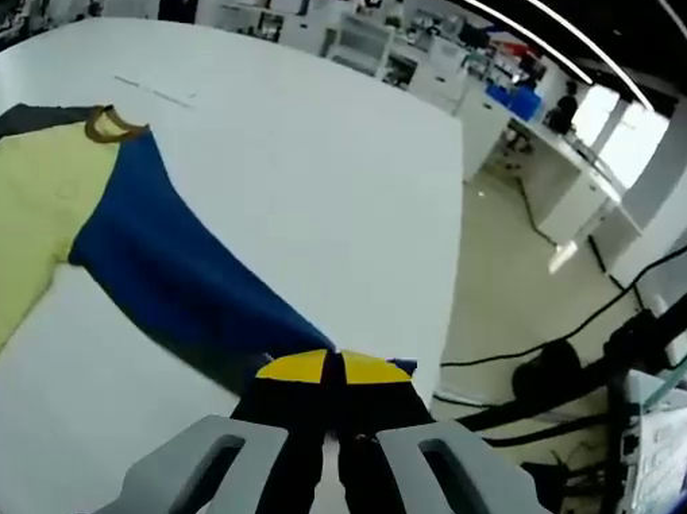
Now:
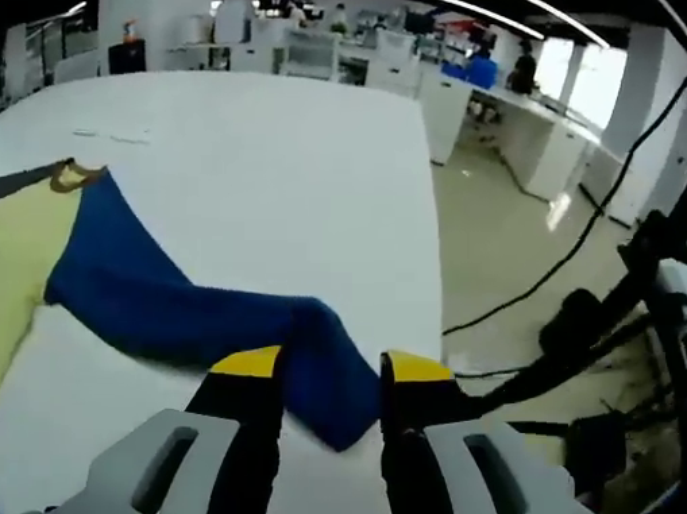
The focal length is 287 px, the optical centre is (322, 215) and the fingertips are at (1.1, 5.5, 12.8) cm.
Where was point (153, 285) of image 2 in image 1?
[183, 267]
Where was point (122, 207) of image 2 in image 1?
[161, 173]
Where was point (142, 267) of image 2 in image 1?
[176, 245]
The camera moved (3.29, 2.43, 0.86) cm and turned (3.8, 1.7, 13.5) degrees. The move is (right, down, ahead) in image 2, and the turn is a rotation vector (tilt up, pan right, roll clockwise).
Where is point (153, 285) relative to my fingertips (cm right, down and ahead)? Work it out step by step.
Same point in image 1: (183, 267)
Lens distortion: too large to triangulate
Estimated depth ≈ 17.5 cm
Right of the camera ≈ -12.1 cm
Down from the camera ≈ 5.0 cm
From the fingertips = (right, down, depth) - fingertips = (-12.1, 5.0, 17.5) - (1.1, 5.5, 12.8) = (-13.2, -0.5, 4.7) cm
Is that point where the fingertips would close? no
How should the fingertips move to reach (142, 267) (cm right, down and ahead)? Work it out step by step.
Same point in image 1: (176, 245)
Lens distortion: too large to triangulate
Estimated depth ≈ 20.2 cm
Right of the camera ≈ -14.9 cm
Down from the camera ≈ 4.3 cm
From the fingertips = (right, down, depth) - fingertips = (-14.9, 4.3, 20.2) - (1.1, 5.5, 12.8) = (-16.0, -1.2, 7.4) cm
Is that point where the fingertips would close? no
